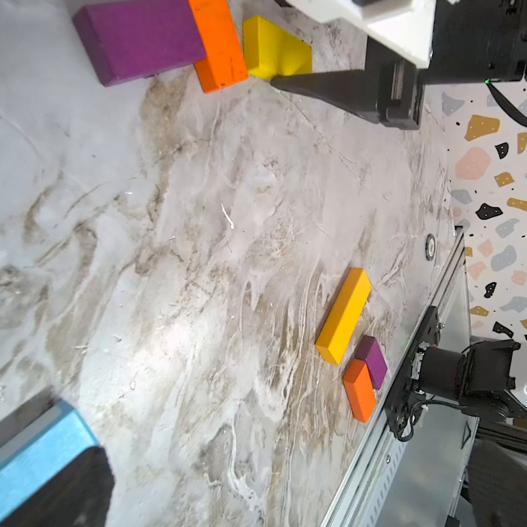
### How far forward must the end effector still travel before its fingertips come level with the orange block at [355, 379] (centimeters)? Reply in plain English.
Along where the gripper points, the separation between its tips and the orange block at [355, 379] is 21.4 centimetres.

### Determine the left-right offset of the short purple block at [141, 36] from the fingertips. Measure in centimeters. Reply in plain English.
The side offset from the fingertips to the short purple block at [141, 36] works out to 7.1 centimetres to the left.

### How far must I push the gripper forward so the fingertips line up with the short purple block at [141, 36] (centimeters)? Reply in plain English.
The forward offset of the short purple block at [141, 36] from the gripper's fingertips along the tool axis is 13.7 centimetres.

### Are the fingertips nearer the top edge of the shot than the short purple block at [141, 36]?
No.

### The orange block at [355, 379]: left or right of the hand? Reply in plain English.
To bring the tool in line with the orange block at [355, 379], nudge it right.

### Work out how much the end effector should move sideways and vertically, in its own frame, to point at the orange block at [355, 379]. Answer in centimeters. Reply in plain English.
To center the orange block at [355, 379] on the tool axis, the gripper moves 6.8 centimetres to the right and 18.4 centimetres down.

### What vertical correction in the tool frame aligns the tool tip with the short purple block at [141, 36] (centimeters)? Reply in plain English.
The gripper-frame vertical offset from the gripper line to the short purple block at [141, 36] comes out to 9.8 centimetres up.

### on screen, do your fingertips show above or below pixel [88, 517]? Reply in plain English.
In the frame, the fingertips are above pixel [88, 517].

